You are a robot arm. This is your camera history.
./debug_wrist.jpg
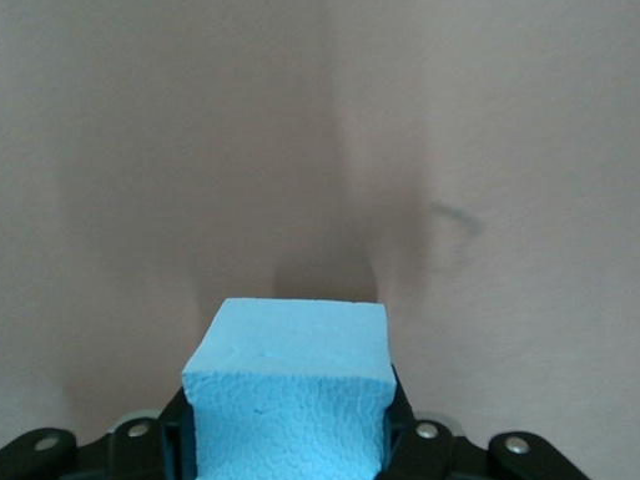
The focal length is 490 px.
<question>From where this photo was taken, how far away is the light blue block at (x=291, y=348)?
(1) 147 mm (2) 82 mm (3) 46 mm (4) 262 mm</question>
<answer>1</answer>
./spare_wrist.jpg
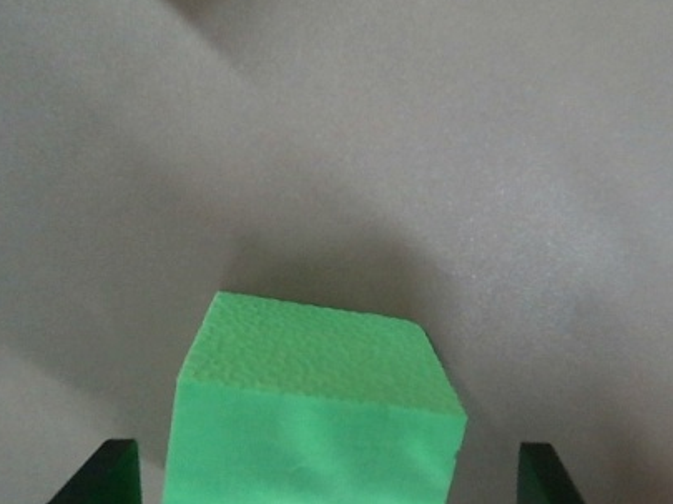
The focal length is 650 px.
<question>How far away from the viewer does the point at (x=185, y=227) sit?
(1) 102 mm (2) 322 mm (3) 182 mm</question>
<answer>3</answer>
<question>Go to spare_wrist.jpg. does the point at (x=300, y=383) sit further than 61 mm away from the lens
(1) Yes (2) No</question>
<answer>1</answer>
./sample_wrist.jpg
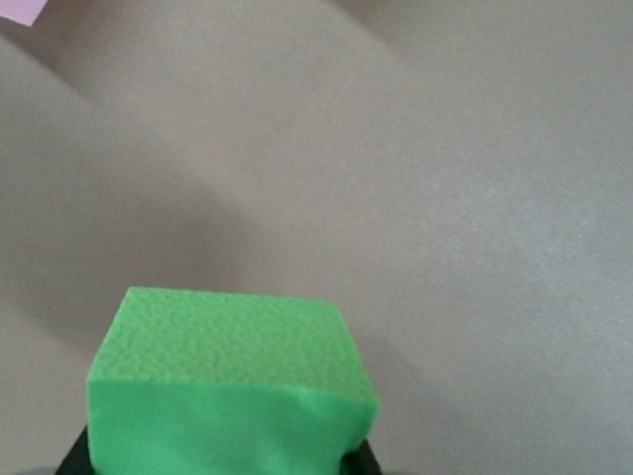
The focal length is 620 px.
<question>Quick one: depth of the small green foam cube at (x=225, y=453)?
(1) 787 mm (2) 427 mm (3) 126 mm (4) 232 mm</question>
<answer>3</answer>
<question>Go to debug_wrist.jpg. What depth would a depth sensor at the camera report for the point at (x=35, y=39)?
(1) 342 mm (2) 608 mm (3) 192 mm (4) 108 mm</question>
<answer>3</answer>
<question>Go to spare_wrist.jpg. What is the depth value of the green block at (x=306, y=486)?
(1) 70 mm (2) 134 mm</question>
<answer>2</answer>
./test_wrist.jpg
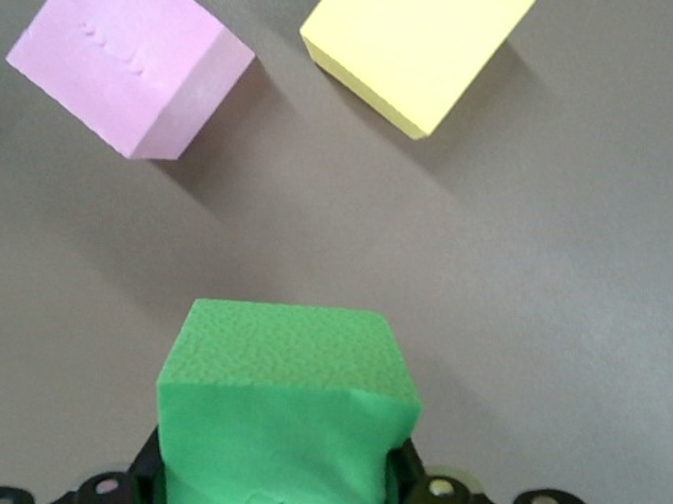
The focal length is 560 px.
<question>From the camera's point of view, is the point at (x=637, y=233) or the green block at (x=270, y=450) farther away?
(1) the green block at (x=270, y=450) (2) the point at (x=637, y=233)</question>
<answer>2</answer>
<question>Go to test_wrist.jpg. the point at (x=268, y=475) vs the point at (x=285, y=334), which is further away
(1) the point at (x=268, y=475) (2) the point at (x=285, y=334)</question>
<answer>2</answer>
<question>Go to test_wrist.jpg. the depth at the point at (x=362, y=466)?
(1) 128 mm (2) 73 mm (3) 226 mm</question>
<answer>1</answer>
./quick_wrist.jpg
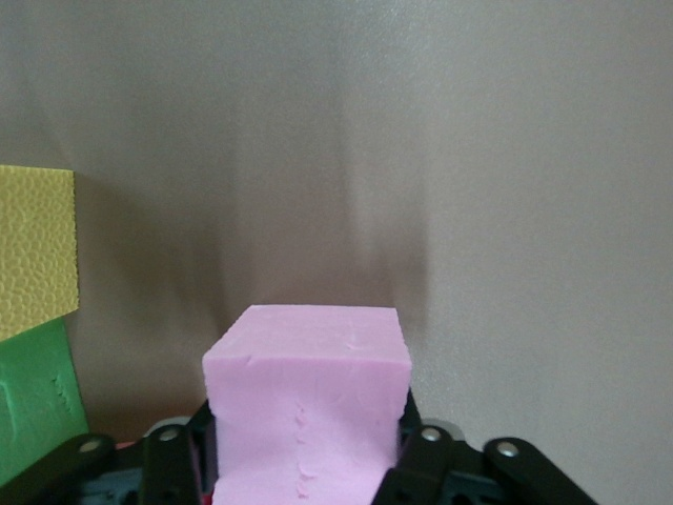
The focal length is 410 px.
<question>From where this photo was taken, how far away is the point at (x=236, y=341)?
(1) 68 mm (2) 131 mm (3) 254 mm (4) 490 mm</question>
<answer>2</answer>
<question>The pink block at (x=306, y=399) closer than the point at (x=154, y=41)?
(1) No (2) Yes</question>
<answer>2</answer>
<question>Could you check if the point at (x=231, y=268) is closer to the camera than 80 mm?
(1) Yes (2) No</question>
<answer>2</answer>
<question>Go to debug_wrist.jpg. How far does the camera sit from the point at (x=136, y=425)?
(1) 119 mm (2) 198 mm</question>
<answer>1</answer>
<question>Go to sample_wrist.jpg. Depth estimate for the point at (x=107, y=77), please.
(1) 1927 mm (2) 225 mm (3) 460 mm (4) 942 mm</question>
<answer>2</answer>
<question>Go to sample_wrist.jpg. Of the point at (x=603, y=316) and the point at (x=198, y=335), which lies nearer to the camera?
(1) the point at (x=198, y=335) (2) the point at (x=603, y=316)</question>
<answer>1</answer>
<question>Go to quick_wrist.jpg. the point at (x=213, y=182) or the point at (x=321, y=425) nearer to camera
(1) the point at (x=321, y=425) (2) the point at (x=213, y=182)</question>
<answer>1</answer>
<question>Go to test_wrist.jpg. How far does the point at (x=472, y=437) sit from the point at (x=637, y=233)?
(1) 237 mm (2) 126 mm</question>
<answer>2</answer>
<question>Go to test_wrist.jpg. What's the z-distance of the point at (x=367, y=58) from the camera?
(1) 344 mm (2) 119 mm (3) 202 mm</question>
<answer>3</answer>
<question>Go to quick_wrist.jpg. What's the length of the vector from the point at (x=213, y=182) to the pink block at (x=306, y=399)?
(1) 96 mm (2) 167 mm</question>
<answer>1</answer>
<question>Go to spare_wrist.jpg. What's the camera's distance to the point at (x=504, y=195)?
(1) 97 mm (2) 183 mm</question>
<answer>2</answer>
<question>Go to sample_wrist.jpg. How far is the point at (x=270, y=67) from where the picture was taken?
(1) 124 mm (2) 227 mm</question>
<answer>2</answer>
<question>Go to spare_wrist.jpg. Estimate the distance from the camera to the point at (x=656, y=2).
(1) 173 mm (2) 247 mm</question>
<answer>1</answer>
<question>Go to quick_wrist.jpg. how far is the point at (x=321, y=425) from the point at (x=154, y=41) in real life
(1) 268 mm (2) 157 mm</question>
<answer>2</answer>
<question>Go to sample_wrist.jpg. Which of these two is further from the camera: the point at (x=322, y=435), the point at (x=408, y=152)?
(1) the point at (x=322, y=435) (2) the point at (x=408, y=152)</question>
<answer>2</answer>
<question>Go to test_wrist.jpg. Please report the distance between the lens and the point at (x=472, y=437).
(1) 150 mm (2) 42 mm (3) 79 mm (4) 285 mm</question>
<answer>4</answer>
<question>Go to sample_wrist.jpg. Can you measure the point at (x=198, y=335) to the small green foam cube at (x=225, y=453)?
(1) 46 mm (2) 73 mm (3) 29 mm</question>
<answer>3</answer>
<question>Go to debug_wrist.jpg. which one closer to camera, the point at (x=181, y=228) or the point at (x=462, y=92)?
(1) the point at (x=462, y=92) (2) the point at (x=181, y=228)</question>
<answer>1</answer>
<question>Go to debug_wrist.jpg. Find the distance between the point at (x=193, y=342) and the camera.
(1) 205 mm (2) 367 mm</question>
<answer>1</answer>
